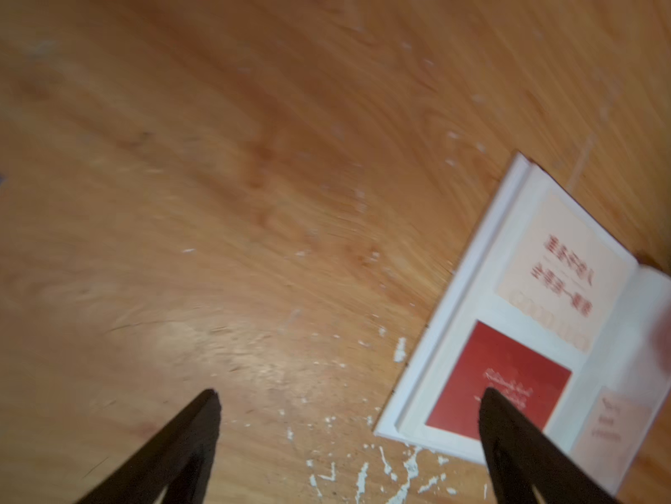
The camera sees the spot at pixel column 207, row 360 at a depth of 18.2cm.
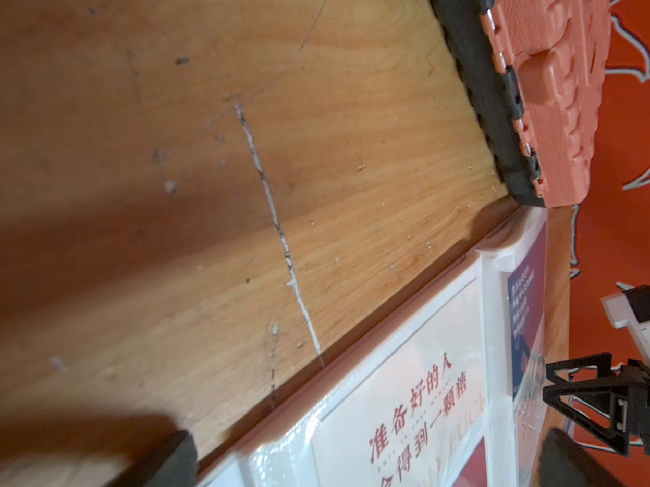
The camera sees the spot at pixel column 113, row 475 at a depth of 8.9cm.
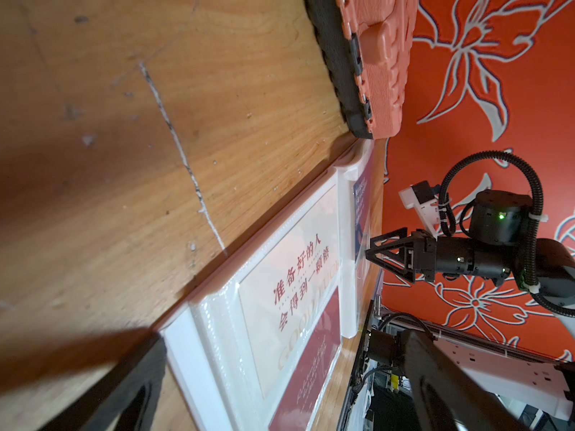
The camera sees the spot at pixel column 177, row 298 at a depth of 10.4cm.
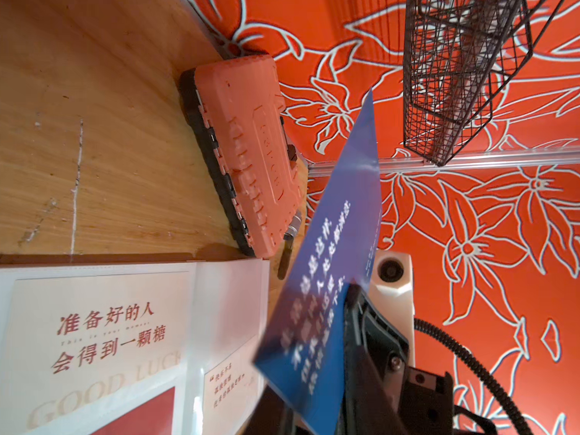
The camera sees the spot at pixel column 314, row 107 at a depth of 56.5cm.
